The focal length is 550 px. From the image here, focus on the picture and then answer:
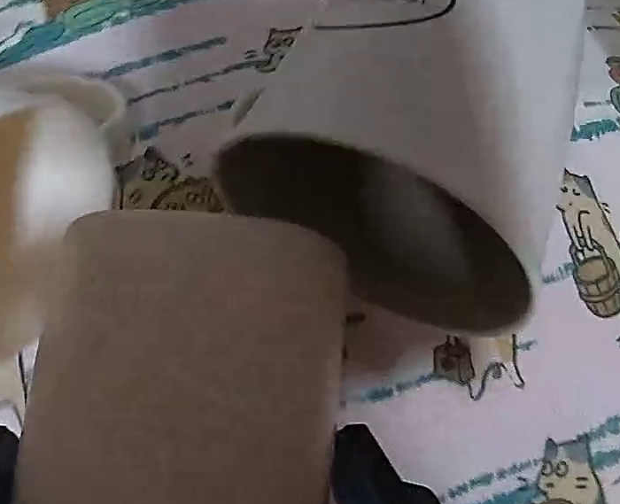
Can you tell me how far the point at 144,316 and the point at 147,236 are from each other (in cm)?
1.6

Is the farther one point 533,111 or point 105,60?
point 105,60

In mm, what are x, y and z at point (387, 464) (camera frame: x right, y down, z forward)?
(16, 40, 98)

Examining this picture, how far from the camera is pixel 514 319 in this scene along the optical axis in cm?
11.7

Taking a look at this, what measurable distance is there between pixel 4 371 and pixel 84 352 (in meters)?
0.087

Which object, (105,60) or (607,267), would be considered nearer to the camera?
(607,267)

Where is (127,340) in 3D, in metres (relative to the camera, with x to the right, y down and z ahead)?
(-0.033, 0.016, 0.093)

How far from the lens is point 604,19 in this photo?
0.734 ft

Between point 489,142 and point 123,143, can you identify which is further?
point 123,143

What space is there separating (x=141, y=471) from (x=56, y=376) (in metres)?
0.025

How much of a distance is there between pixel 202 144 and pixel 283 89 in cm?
8.4

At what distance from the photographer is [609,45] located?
0.213 metres

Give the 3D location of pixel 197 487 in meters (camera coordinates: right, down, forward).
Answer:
(-0.018, 0.040, 0.085)

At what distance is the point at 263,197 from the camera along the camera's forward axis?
5.45 inches

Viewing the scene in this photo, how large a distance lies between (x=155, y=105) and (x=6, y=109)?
0.272 feet

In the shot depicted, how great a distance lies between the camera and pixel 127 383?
90mm

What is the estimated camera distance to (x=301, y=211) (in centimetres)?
14.4

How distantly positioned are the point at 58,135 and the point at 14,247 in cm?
4.2

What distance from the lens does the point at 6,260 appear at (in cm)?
15.3

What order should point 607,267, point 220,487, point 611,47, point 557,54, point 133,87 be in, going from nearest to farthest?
1. point 220,487
2. point 557,54
3. point 607,267
4. point 133,87
5. point 611,47

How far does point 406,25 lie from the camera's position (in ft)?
0.340

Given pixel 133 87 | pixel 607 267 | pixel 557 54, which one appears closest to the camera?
pixel 557 54

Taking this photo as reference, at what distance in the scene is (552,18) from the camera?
0.385ft
